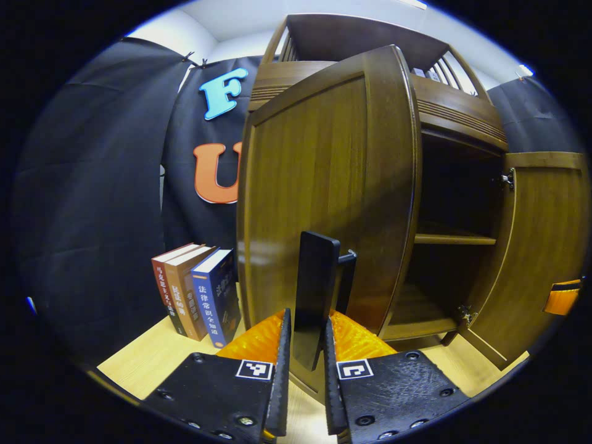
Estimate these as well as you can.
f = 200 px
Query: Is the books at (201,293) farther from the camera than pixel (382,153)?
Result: yes
